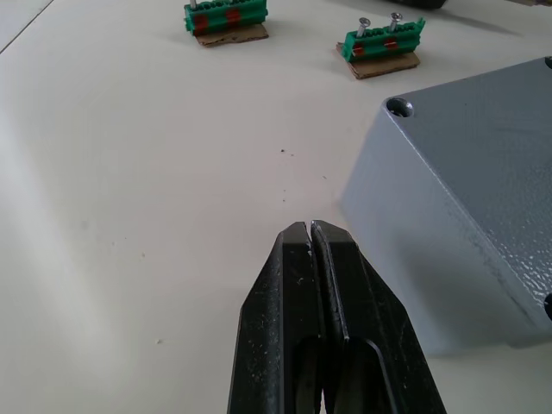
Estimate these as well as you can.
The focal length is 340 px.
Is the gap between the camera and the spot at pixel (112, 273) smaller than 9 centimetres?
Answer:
No
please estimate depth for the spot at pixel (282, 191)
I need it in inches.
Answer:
6 inches
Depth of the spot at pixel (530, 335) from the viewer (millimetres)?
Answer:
74 millimetres
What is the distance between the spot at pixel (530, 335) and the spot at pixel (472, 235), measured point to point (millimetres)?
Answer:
24 millimetres
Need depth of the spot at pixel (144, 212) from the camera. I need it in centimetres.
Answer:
14 centimetres
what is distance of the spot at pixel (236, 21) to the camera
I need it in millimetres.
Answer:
194 millimetres
